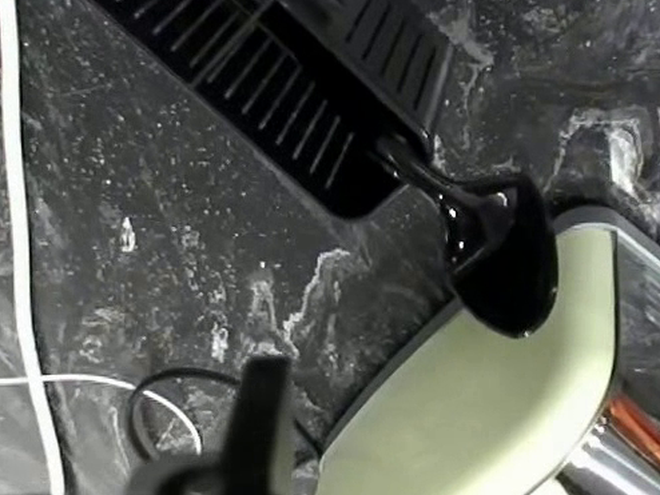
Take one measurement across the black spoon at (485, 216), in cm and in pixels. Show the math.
Real span: about 4.2 cm
Edge pixels: (445, 240), (535, 188)
Span in the image = sqrt((535 - 445)^2 + (240 - 188)^2) = 104 px
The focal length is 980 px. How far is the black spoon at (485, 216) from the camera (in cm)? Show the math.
Distance = focal length * real span / span in the image = 980 * 4.2 / 104 = 39.6 cm
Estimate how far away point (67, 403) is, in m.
0.680
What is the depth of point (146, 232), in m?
0.591
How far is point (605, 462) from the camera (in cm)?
43.7
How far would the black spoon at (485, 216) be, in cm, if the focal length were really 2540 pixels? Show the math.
Distance = focal length * real span / span in the image = 2540 * 4.2 / 104 = 102.6 cm
